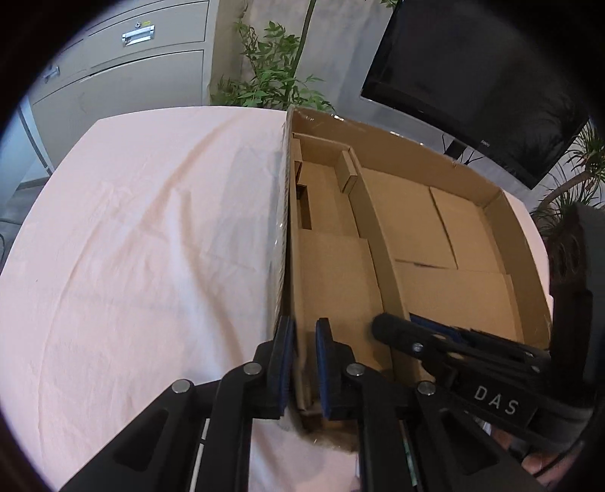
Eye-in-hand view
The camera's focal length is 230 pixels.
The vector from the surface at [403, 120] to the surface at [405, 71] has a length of four hundred millimetres.
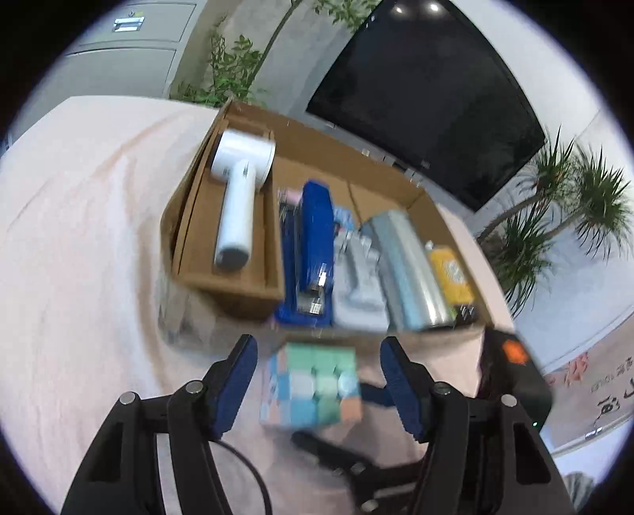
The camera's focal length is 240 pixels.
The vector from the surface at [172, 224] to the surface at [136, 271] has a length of seventy-four millimetres.
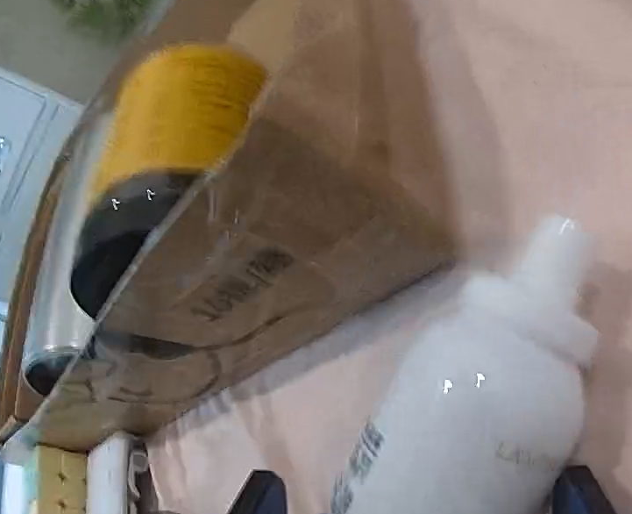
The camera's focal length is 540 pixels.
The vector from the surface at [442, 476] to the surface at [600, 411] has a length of forty-one millimetres.
